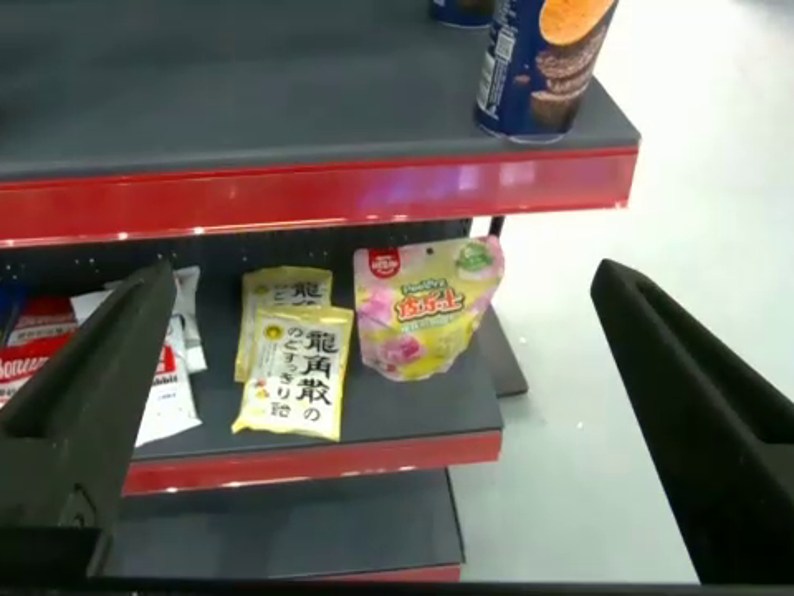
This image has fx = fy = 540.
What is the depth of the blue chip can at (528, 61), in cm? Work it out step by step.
Physical span: about 6.1 cm
Edges: (487, 53), (590, 75)
Span in the image = sqrt((590 - 487)^2 + (75 - 53)^2) = 105 px
Distance = focal length * physical span / span in the image = 540 * 6.1 / 105 = 31.4 cm
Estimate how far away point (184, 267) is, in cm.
82.9
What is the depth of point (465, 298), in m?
0.651
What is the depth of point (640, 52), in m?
2.227
